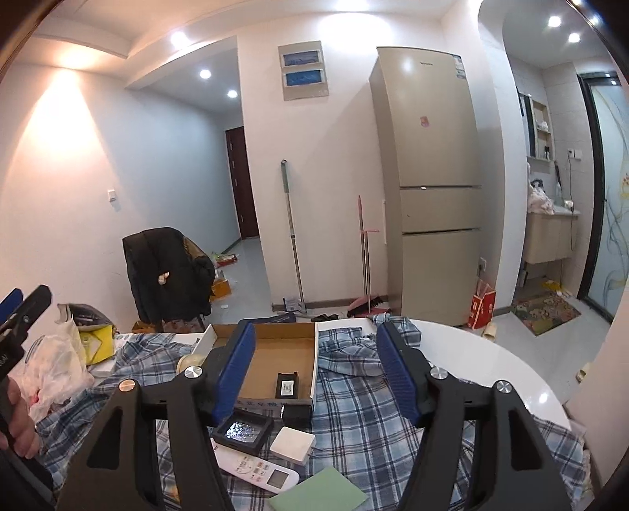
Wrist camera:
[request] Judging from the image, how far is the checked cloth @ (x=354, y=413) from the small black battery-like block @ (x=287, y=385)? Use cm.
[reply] 11.5 cm
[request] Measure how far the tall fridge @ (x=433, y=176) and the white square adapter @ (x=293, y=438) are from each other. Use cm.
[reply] 125.7 cm
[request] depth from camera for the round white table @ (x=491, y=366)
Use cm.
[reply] 32.2 cm
